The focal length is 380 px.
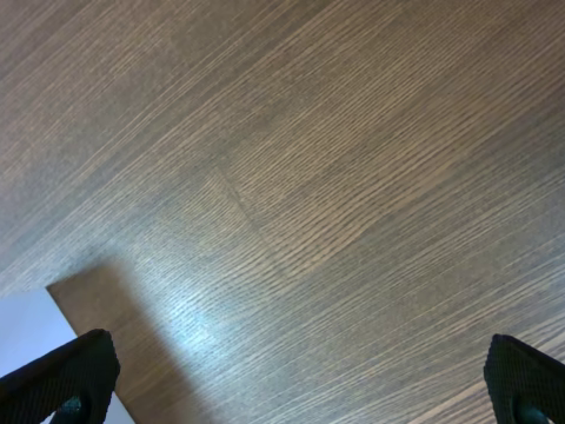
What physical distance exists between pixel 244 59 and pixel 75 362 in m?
0.243

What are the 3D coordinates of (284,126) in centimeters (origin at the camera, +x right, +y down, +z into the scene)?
(0.2, -6.0, 27.0)

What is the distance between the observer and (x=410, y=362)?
0.251 meters

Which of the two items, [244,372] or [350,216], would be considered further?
[244,372]

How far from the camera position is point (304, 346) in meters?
0.269

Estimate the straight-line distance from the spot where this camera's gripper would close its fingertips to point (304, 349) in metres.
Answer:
0.186

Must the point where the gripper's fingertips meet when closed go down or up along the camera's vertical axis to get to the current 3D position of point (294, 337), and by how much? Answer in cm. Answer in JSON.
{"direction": "down", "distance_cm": 5.4}

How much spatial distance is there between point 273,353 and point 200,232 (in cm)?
10.3

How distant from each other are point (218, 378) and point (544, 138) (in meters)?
0.277

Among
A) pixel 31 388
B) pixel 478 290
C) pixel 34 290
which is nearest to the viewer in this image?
pixel 31 388

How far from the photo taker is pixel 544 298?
22.9 cm

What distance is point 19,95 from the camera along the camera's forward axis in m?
0.328

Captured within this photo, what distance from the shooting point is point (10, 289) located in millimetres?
334

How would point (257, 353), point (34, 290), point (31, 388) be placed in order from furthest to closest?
point (34, 290) → point (257, 353) → point (31, 388)

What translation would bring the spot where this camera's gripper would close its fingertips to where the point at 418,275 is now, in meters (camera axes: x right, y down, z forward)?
(0.086, 0.007, 0.154)

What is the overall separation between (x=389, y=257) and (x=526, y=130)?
4.63 inches

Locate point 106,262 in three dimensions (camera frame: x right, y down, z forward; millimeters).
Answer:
(-139, 40, 309)

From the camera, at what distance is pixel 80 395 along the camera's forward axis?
8.3 centimetres

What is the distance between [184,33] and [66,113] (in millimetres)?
118

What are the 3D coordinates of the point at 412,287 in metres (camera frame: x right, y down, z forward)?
(0.087, 0.050, 0.250)

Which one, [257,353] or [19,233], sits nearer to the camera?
[257,353]

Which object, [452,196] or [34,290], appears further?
[34,290]

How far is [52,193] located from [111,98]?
0.094 metres

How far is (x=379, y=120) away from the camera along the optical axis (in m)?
0.253

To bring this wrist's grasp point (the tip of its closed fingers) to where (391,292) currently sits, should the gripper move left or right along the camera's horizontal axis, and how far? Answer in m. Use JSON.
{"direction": "right", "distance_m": 0.069}

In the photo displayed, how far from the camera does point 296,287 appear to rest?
270 millimetres

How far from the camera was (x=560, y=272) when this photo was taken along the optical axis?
0.227m
